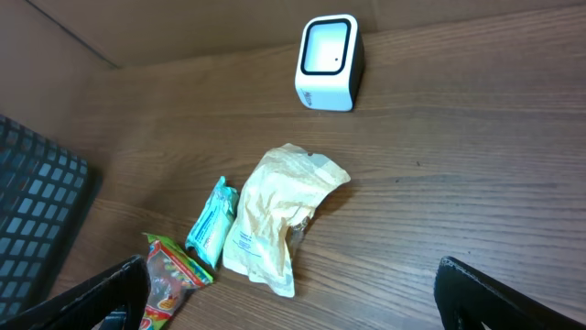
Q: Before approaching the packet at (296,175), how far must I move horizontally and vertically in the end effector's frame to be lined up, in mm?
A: right by 6 mm and down by 109 mm
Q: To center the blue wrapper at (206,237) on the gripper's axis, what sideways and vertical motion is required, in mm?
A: left by 129 mm and down by 218 mm
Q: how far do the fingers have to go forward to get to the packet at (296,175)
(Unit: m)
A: 0.285 m
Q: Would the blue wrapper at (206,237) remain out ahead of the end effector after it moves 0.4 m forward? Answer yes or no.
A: no
